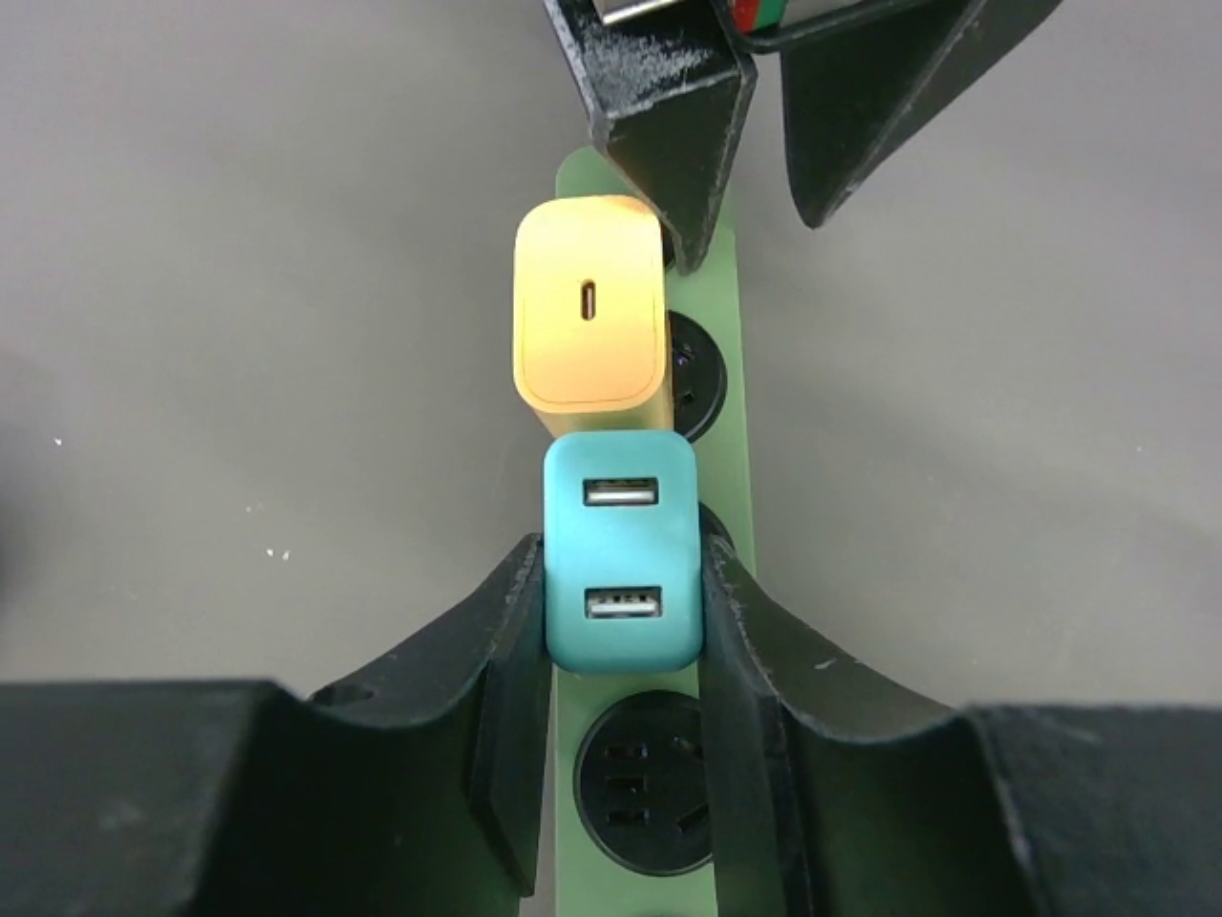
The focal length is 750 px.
How much does the yellow-orange plug at (592, 342) measure along its longest side? A rough figure will do.
Roughly 4 centimeters.
What's the camera depth reading for the teal USB plug at (621, 505)? A rough figure will do.
Roughly 13 centimeters from the viewpoint.
How much jaw opening does the teal USB plug at (621, 505) require? A rough figure will do.
I'd estimate 3 centimeters.
For a 1 centimeter opening, is the yellow-orange plug at (592, 342) narrow enough? Yes or no?
No.
How long is it, the teal USB plug at (621, 505)? A rough figure will do.
Somewhere around 4 centimeters.
Please estimate how far the teal USB plug at (621, 505) lies from the socket at (638, 778). A rough figure will do.
It's about 6 centimeters.
